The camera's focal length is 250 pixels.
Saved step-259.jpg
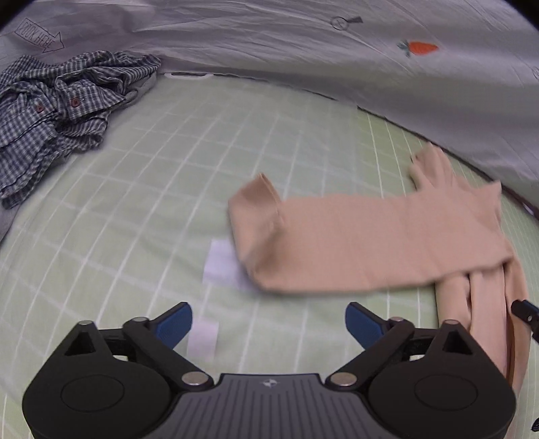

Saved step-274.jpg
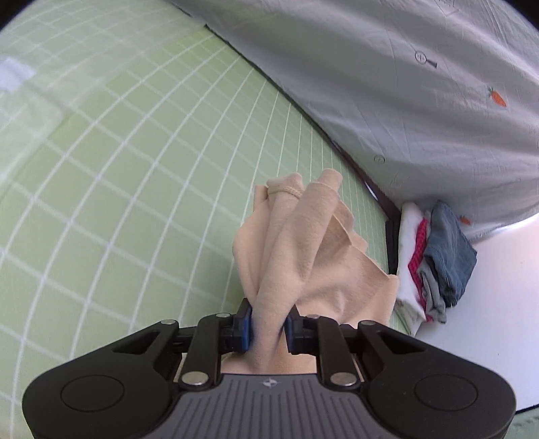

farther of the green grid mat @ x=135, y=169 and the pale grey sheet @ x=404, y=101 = The pale grey sheet.
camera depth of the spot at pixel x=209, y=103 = 29.3 centimeters.
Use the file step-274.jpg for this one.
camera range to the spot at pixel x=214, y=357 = 6.9 centimeters.
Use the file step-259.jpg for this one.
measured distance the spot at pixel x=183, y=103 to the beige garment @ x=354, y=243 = 30.8 centimeters.
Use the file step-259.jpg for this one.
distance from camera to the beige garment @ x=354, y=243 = 23.0 centimeters.
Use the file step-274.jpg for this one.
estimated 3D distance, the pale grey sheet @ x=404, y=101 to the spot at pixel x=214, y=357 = 59.0 centimeters.
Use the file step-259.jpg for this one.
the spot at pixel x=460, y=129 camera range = 35.9 centimeters.
